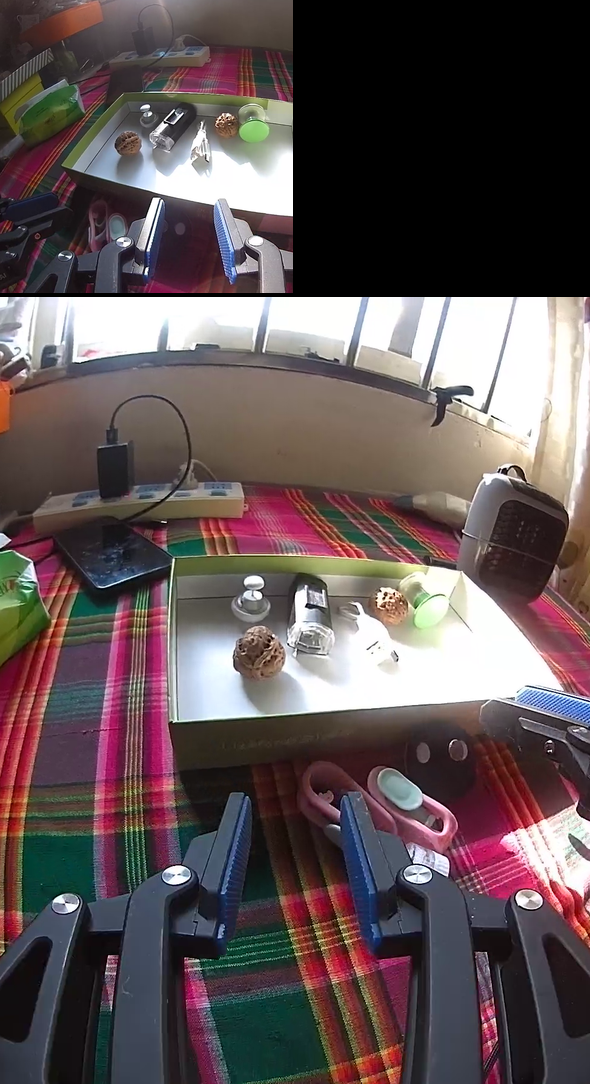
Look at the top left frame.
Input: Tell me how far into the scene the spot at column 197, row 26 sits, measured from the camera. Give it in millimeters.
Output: Its depth is about 458 millimeters.
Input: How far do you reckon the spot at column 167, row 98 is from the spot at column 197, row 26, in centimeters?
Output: Around 34.7 centimeters.
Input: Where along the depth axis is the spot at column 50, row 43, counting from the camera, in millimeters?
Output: Looks like 453 millimeters.
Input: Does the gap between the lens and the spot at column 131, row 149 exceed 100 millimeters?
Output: yes
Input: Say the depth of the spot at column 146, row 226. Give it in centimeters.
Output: It's about 9.2 centimeters away.
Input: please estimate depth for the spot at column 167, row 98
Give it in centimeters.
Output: Roughly 25.6 centimeters.
